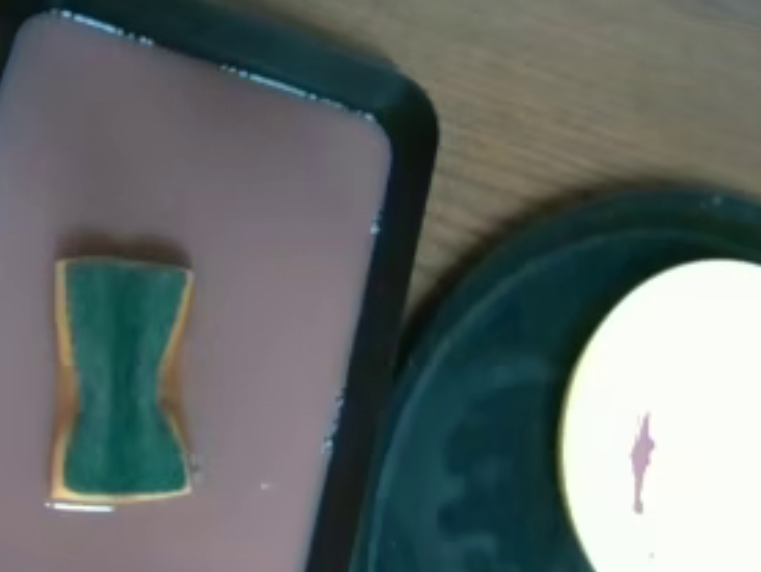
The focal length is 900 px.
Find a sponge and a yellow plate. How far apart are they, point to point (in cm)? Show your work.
Sponge: pixel (116, 295), depth ≈ 34.8 cm
Yellow plate: pixel (729, 416), depth ≈ 44.1 cm
Gap in the image plane ≈ 29.3 cm
Depth gap = 44.1 - 34.8 = 9.3 cm
Straight-line distance = √(gap in the image plane² + depth gap²) = √(29.3² + 9.3²) = 30.7 cm
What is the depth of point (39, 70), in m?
0.375
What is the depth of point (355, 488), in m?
0.378
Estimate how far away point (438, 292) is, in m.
0.414
